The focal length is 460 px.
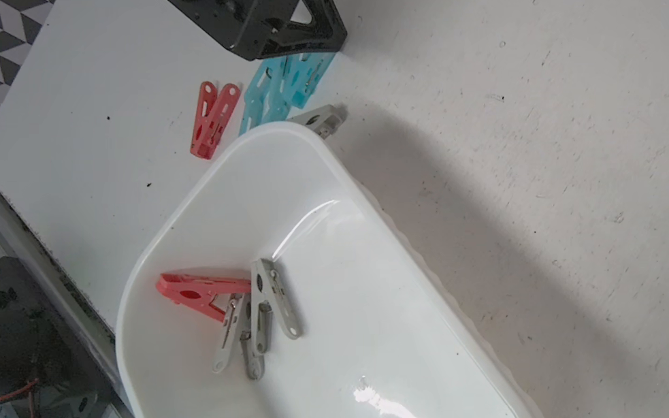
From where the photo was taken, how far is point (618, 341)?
0.188 meters

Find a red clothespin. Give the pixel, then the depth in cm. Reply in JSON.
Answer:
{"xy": [192, 290], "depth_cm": 30.2}

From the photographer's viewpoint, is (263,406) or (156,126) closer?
(263,406)

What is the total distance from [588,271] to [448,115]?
117 millimetres

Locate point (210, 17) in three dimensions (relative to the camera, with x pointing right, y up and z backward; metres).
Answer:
(-0.058, 0.090, -0.264)

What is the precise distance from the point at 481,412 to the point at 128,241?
11.69 inches

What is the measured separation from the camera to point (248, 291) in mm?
312

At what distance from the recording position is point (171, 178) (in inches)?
15.14

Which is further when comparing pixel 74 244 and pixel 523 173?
pixel 74 244

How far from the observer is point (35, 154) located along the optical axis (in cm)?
49.9

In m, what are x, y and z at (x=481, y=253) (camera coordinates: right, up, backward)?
(0.080, -0.023, -0.235)

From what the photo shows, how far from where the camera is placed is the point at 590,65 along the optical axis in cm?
23.0

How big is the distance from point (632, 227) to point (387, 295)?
13.4 centimetres

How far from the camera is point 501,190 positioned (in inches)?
9.39

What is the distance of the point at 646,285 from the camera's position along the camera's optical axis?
0.187 metres

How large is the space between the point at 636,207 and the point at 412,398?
14.8 centimetres

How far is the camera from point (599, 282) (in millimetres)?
199
